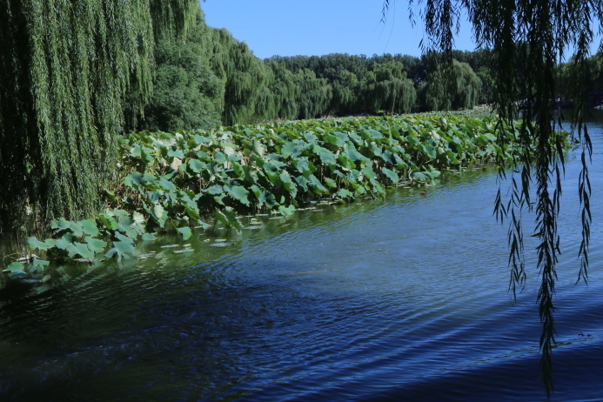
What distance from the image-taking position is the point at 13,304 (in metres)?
5.83

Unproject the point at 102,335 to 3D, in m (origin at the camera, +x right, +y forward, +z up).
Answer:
(-1.35, 4.81, -0.91)

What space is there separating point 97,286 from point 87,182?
1792 millimetres

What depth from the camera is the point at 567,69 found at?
7.68 ft

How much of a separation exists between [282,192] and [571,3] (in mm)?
8506

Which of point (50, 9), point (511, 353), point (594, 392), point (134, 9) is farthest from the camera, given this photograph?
point (134, 9)

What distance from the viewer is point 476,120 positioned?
1991cm

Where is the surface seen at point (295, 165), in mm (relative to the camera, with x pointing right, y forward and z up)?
(-94, 11092, 549)

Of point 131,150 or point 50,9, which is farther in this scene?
point 131,150

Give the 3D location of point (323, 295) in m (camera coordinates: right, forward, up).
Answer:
(0.17, 5.61, -0.75)

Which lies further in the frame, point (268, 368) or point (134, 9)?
point (134, 9)

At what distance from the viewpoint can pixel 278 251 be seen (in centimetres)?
751

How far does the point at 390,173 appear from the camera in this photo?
12.6m

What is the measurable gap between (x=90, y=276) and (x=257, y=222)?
3266 millimetres

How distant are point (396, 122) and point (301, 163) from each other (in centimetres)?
710

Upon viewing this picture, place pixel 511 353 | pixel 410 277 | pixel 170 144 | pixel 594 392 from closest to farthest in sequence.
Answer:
pixel 594 392, pixel 511 353, pixel 410 277, pixel 170 144

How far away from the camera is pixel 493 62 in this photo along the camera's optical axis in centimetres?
236

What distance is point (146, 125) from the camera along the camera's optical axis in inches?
789

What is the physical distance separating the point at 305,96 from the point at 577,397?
182 ft

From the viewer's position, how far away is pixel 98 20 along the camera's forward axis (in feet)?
25.3

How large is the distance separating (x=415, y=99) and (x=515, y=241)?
5071 cm

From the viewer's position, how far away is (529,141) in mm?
2263

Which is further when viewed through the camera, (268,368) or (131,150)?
(131,150)
